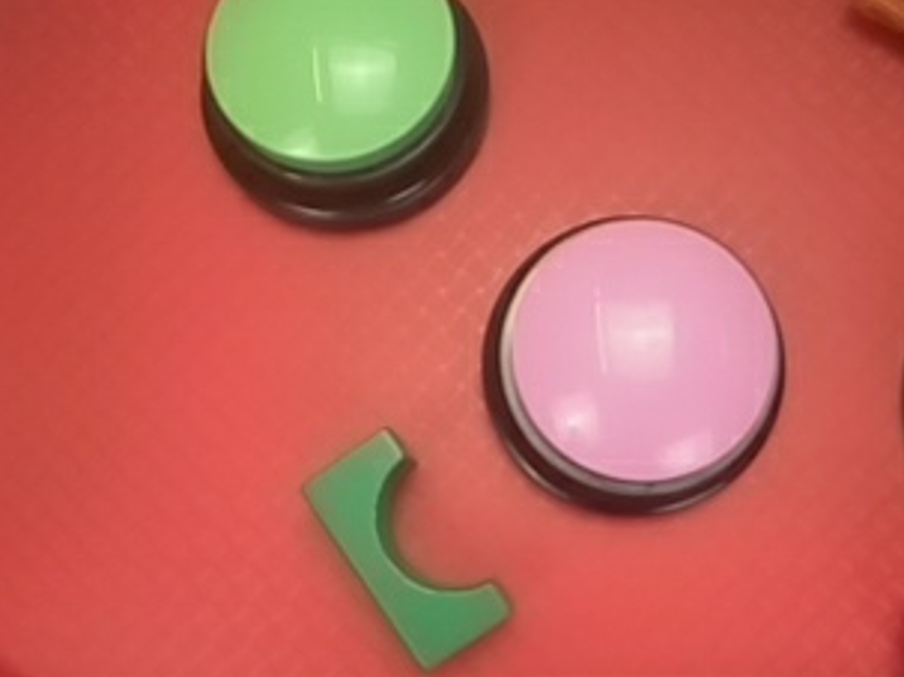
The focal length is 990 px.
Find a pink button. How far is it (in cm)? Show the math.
Location: (642, 359)
Edge pixels: (636, 219), (636, 511)
Span in the image = 511 - 219 = 292 px
Actual span ~ 7.9 cm
Distance = focal length * actual span / span in the image = 990 * 7.9 / 292 = 26.8 cm
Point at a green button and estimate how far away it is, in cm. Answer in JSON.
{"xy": [338, 49], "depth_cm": 26.5}
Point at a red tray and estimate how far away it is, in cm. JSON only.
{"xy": [25, 606], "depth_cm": 28.5}
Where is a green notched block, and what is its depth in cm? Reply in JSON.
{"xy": [383, 568], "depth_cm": 26.8}
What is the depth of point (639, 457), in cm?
25.8
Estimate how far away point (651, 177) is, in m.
0.30
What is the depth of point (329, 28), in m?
0.27
